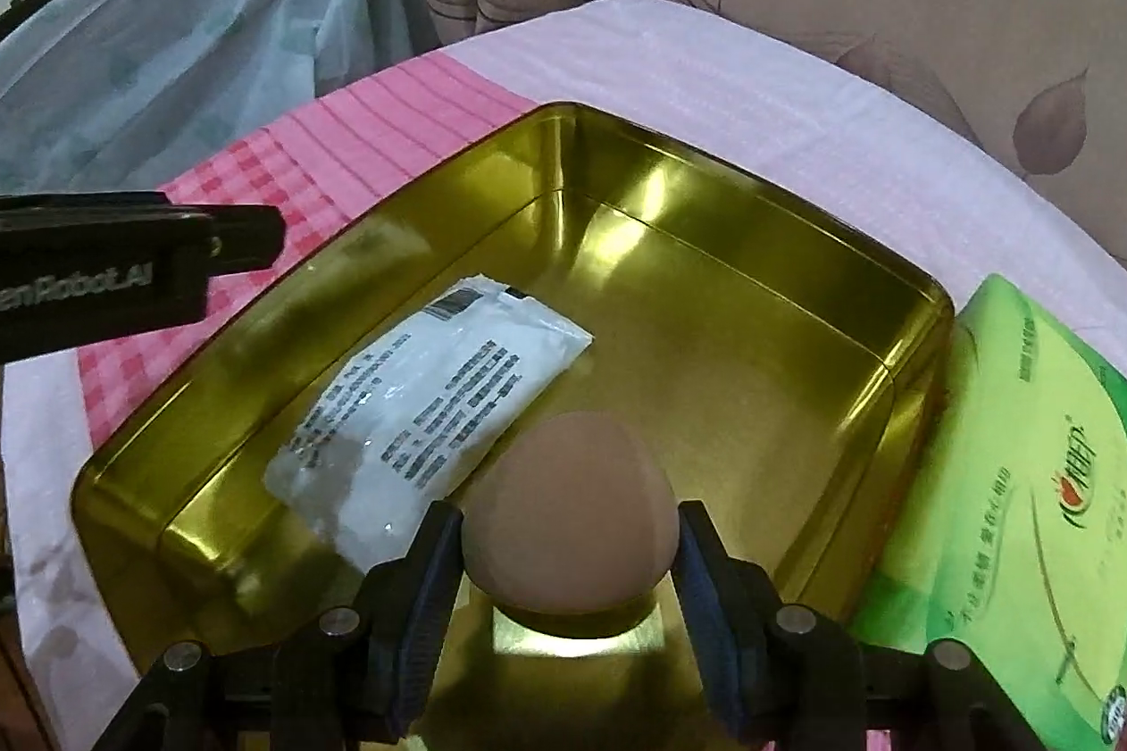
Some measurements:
Q1. With two side-by-side cameras at this spot, which would have the smaller pixel offset between views: the white wipes packet near (422, 402) or the tan egg-shaped sponge?
[1] the white wipes packet [2] the tan egg-shaped sponge
A1. 1

Q2. In a nearest-first ordering of the tan egg-shaped sponge and the white wipes packet near (422, 402) by distance from the camera, would placing the white wipes packet near (422, 402) first be correct or wrong?
[1] wrong [2] correct
A2. 1

